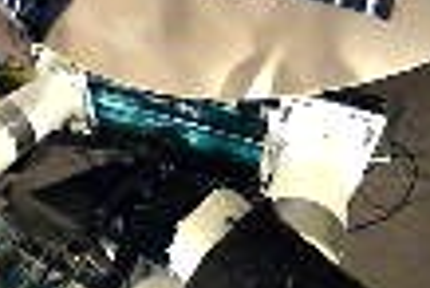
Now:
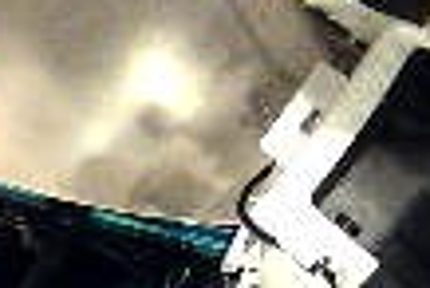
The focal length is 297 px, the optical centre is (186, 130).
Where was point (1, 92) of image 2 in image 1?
[160, 45]
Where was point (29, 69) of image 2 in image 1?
[173, 35]
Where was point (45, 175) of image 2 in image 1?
[170, 83]
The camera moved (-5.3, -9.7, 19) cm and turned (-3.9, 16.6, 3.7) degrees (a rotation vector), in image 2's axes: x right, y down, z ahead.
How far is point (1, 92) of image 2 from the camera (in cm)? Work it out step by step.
In image 1: (160, 45)
Lens distortion: too large to triangulate
Estimated depth: about 10.9 cm
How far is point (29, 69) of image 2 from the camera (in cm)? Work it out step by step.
In image 1: (173, 35)
Lens distortion: too large to triangulate
Estimated depth: about 9.8 cm
